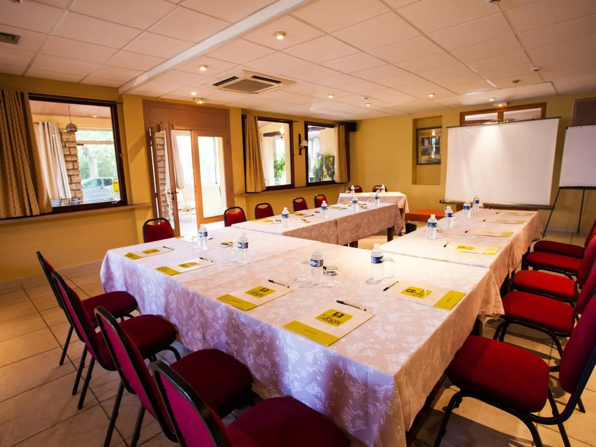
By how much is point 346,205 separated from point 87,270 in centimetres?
413

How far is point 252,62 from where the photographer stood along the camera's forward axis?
3618 millimetres

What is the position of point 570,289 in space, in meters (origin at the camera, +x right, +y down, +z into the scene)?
(2.03, 0.49, 2.47)

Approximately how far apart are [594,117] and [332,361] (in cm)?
764

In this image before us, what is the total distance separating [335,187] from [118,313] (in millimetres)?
7499

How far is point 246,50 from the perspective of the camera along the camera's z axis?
126 inches

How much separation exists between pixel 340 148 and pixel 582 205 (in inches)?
209

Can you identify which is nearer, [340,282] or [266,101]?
[340,282]

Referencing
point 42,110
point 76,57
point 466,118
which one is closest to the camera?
point 76,57

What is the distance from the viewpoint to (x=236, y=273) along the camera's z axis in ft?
6.76

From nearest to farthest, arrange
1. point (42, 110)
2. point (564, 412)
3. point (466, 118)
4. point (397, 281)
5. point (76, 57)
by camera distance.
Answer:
point (564, 412), point (397, 281), point (76, 57), point (42, 110), point (466, 118)

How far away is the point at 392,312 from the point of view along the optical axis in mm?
1460

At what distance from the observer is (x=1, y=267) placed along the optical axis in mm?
4041

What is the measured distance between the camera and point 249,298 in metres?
1.64

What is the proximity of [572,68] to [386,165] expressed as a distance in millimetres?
4683

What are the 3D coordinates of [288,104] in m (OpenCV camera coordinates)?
(-0.19, -2.31, 6.22)

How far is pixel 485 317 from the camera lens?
7.62ft

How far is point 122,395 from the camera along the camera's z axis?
6.03 ft

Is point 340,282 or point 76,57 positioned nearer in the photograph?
point 340,282

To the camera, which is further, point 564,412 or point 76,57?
point 76,57

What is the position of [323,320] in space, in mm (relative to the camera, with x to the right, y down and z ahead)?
(107, 414, 1388)

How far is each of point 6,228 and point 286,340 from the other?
4647mm

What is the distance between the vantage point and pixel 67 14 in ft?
7.91
